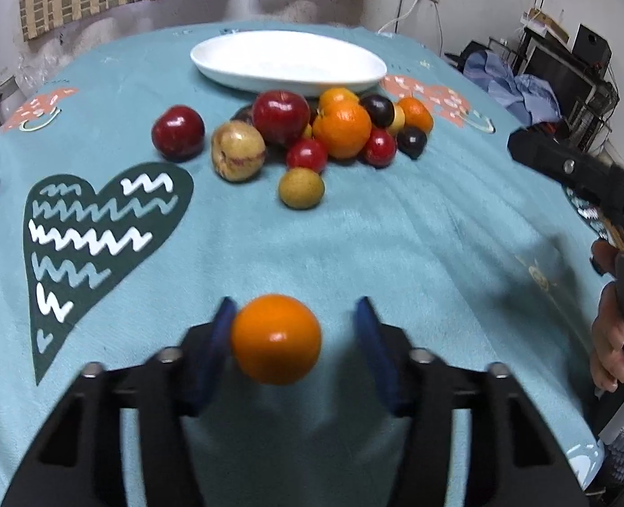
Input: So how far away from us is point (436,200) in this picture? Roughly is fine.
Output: Around 19 cm.
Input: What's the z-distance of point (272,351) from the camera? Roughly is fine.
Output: Around 9 cm.
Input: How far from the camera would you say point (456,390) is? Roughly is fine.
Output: Around 7 cm.
